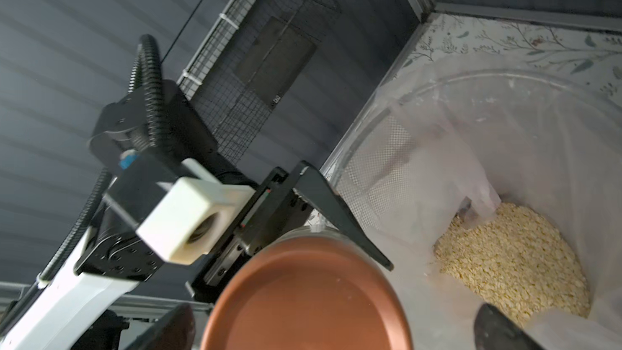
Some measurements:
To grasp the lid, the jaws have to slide left.
